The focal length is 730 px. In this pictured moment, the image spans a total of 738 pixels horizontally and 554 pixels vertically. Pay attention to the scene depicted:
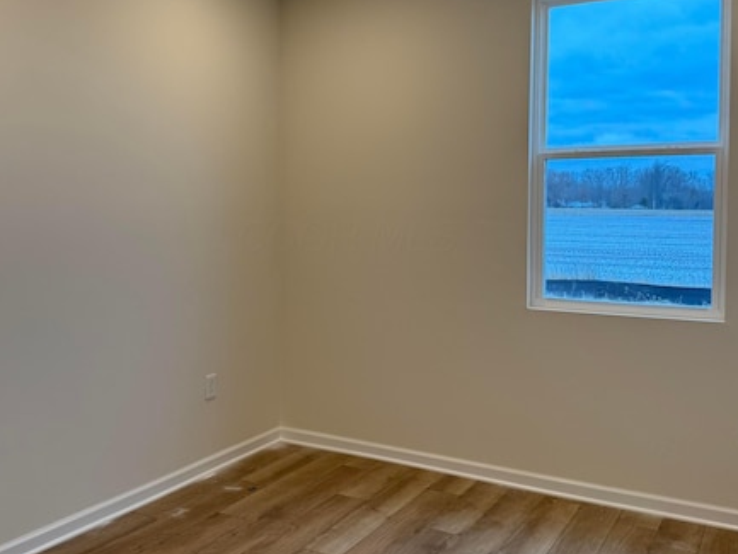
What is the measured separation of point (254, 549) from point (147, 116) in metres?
1.88

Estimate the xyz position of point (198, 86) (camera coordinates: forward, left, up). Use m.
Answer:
(3.49, 0.83, 0.92)

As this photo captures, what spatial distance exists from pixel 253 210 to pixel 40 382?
1.49 m

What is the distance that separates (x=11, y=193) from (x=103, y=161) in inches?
17.9

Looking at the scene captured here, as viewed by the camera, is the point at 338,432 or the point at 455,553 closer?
the point at 455,553

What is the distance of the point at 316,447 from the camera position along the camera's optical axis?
13.7 feet

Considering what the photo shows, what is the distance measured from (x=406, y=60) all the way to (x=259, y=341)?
1.70m

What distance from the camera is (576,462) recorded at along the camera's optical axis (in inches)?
137

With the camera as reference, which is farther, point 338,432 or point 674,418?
point 338,432

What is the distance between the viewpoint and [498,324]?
11.8ft

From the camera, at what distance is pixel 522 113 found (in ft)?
11.3

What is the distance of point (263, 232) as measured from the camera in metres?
4.02

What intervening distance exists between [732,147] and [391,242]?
5.34ft

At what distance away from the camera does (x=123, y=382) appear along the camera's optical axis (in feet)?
10.5

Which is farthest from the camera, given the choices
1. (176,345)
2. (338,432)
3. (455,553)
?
(338,432)

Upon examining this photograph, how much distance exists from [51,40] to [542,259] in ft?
7.68

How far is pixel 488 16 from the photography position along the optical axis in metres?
3.47

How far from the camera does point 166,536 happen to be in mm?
3032

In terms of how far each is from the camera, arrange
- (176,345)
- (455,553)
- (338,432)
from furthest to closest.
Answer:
(338,432) → (176,345) → (455,553)

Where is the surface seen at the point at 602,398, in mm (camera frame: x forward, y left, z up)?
(3392, -1054, -544)

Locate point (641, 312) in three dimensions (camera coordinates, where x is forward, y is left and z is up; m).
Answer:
(3.32, -1.21, -0.16)

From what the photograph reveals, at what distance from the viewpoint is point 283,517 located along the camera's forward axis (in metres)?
3.24
